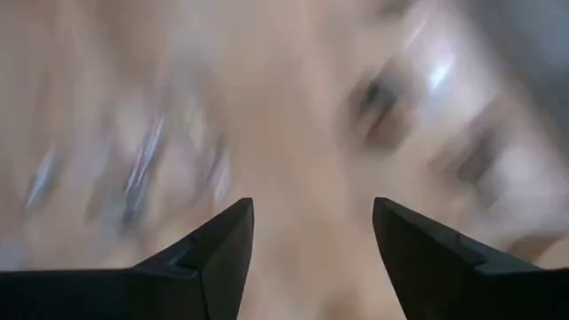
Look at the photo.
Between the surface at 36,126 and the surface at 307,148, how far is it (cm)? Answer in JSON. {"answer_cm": 27.6}
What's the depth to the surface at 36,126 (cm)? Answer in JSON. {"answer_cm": 29.1}
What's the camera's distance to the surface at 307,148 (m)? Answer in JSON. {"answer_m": 0.279}
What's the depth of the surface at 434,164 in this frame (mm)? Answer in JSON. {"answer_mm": 271}
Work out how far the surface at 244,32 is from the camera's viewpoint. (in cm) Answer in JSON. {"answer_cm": 31.4}
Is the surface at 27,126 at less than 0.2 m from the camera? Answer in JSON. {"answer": false}
